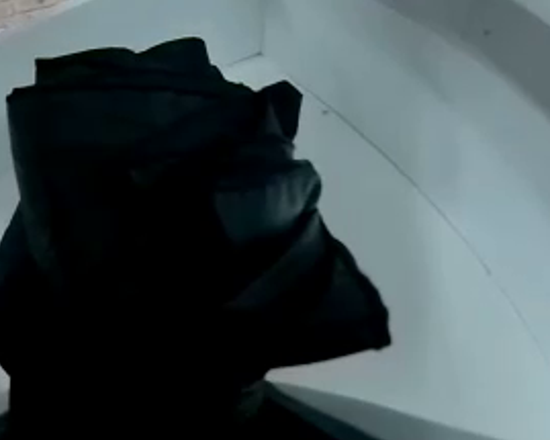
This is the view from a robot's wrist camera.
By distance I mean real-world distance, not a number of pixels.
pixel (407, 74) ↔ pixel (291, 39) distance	0.09 metres
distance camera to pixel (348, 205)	0.17 metres
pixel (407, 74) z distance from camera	0.15 metres
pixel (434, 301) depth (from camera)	0.15 metres
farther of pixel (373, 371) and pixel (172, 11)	pixel (172, 11)
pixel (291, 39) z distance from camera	0.20 metres
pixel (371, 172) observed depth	0.19 metres
